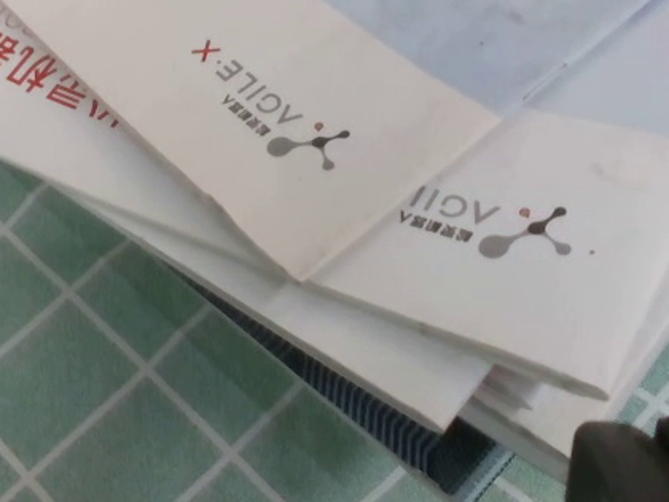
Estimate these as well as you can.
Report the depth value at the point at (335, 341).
18.8 cm, roughly.
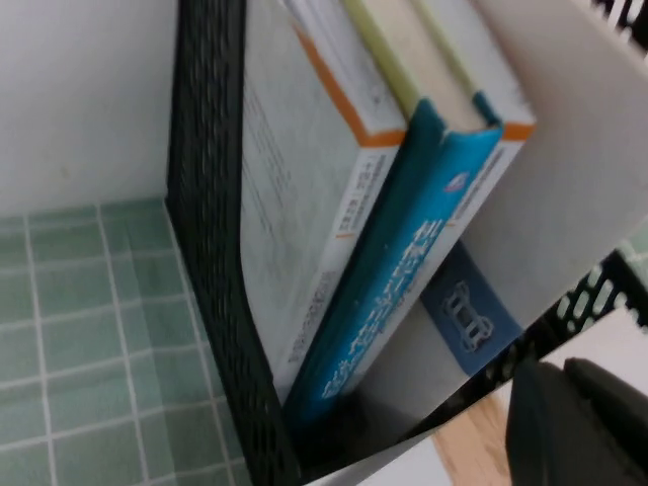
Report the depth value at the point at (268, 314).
29.4 cm, roughly.
